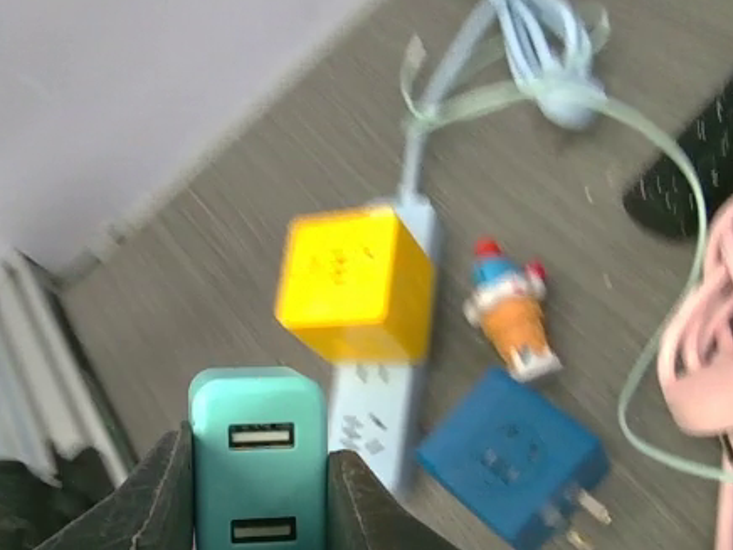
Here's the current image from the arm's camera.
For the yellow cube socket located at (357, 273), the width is 0.082m.
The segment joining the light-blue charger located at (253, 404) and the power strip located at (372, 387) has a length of 0.268m.
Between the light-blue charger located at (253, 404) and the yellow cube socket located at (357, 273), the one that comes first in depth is the light-blue charger.
